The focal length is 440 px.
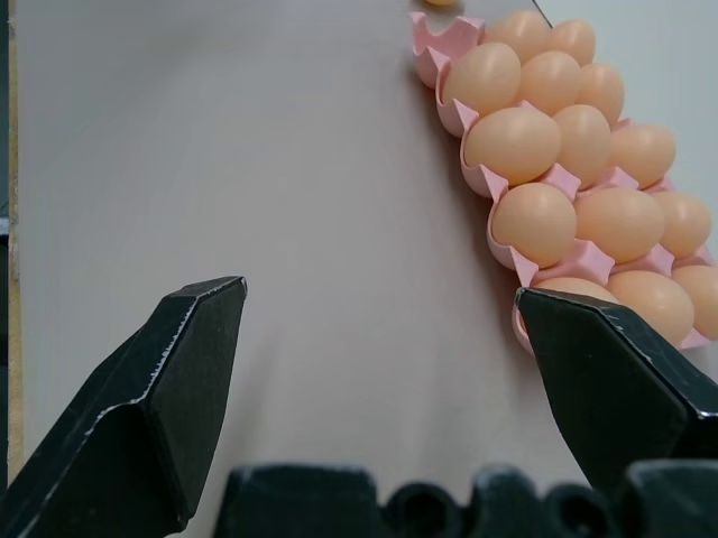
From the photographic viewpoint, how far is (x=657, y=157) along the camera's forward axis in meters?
0.255

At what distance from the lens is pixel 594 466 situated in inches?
2.99

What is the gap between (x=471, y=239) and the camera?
24.0 centimetres

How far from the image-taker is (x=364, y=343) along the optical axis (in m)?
0.188

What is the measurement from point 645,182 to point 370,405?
0.213 m

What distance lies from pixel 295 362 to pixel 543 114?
0.174 metres

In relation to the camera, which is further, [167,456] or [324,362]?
[324,362]

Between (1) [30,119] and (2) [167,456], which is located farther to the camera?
(1) [30,119]

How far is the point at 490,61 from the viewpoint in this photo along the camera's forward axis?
0.789ft

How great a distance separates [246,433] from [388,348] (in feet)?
0.222

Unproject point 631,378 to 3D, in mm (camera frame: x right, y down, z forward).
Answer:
(42, 17, 66)

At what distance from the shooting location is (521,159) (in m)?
0.219

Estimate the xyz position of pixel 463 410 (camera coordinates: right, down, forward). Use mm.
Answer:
(47, 61, 187)

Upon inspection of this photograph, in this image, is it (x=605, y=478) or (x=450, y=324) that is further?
(x=450, y=324)

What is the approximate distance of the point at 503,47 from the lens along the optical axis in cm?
24.7

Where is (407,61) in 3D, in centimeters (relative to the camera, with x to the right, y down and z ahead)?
(3.7, -14.1, 30.0)

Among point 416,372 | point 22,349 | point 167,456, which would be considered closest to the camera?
point 167,456

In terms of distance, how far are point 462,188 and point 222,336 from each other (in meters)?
0.201

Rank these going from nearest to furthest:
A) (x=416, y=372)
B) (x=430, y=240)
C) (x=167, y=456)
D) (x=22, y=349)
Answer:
(x=167, y=456)
(x=22, y=349)
(x=416, y=372)
(x=430, y=240)

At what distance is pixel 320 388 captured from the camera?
0.173m

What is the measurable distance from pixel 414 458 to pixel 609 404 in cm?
11.4

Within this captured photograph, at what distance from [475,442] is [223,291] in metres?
0.139

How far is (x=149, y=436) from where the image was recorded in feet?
0.190
